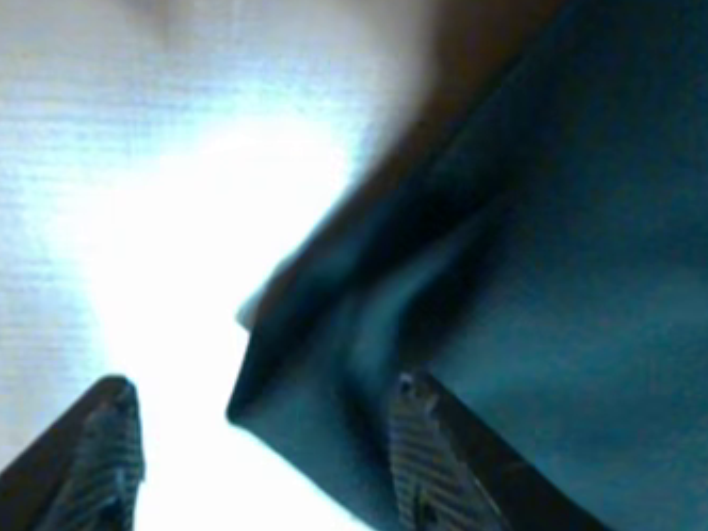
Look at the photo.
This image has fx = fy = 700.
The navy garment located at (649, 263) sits 4.0in from the gripper's fingertips.
